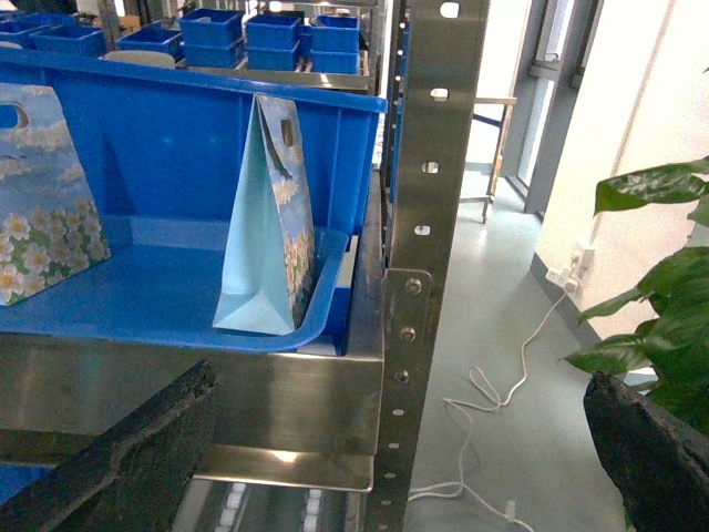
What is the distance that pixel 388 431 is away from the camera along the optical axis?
0.447m

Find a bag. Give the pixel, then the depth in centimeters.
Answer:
(267, 222), 28.1 centimeters

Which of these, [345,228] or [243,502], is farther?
[243,502]

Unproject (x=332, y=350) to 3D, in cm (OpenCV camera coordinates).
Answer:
(-1.9, 4.9, 28.5)

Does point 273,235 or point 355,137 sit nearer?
point 273,235

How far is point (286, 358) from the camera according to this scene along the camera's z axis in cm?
25.7

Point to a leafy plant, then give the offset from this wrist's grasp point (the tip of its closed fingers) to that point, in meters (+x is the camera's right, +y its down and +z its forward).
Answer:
[654, 278], offset (0.581, -0.015, 0.790)

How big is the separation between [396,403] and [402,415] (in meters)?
0.017

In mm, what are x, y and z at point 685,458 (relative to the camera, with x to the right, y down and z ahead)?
(53, 30, 72)

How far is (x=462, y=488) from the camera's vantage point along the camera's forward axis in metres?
1.122

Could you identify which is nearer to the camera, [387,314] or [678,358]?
[387,314]

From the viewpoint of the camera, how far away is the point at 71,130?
0.450 meters

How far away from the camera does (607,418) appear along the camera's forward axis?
0.091 meters

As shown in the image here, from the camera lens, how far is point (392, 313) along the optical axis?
1.213 feet

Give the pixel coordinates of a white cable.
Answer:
[525,372]

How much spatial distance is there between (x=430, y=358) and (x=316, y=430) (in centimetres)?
14.7

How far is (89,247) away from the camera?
400 mm

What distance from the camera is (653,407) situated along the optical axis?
0.084 metres

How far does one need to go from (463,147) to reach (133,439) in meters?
0.283

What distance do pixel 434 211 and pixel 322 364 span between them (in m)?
0.144
